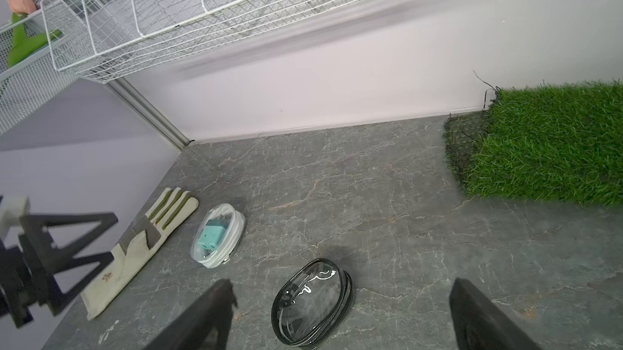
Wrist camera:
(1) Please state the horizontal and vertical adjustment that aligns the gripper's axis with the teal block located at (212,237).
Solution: left 22.9 cm, down 24.0 cm
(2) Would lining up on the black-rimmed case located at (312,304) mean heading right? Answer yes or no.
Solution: no
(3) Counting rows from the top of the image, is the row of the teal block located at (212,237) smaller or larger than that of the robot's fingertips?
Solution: smaller
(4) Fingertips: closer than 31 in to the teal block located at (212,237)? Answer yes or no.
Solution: yes
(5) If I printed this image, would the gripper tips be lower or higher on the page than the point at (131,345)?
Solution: higher
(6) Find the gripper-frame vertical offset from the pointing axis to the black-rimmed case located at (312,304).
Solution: down 24.5 cm
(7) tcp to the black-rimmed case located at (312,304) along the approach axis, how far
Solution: ~16.3 cm
